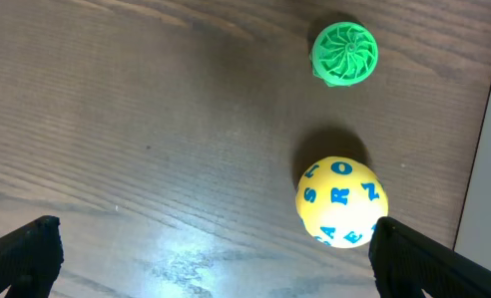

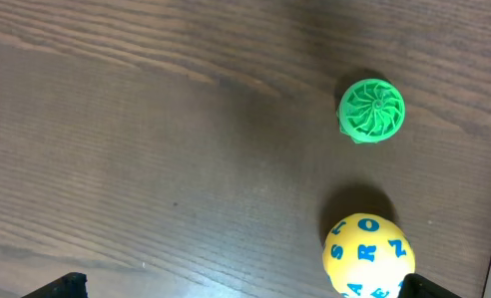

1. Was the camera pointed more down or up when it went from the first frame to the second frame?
Up.
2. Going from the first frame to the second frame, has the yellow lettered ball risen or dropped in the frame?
Dropped.
